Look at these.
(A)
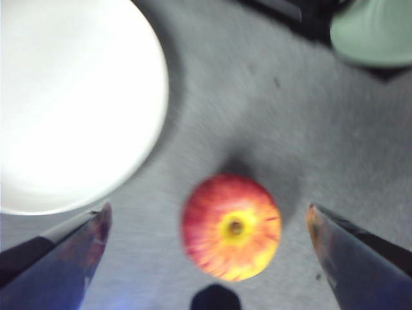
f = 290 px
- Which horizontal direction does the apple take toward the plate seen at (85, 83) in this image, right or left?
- Left
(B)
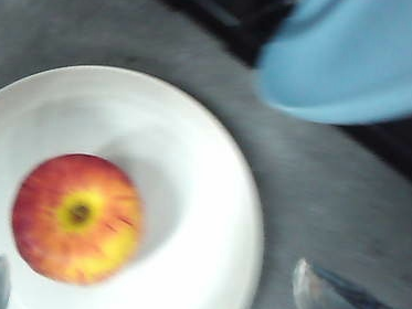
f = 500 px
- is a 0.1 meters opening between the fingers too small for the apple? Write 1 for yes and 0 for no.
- 0
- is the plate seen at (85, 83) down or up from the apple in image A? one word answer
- Up
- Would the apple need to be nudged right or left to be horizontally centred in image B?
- Right
